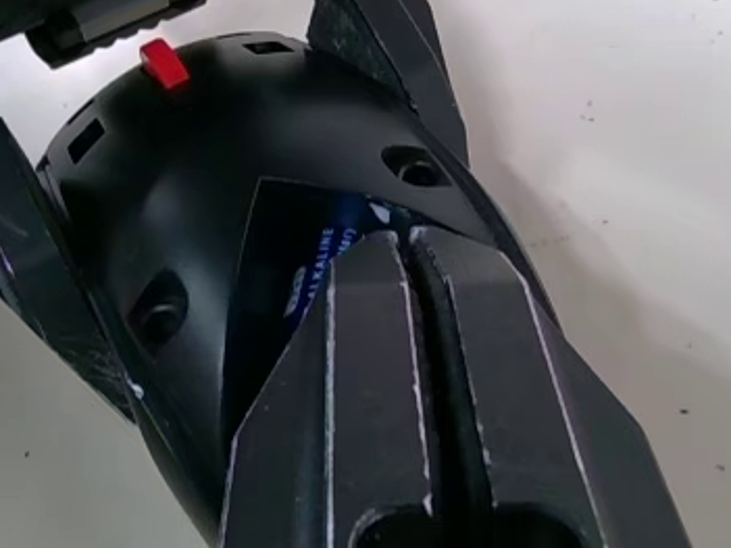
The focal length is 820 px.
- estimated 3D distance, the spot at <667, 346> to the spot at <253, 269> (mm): 60
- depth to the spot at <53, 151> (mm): 140
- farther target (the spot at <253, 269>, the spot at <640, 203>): spot at <640, 203>
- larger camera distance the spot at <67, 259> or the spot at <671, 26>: spot at <671, 26>
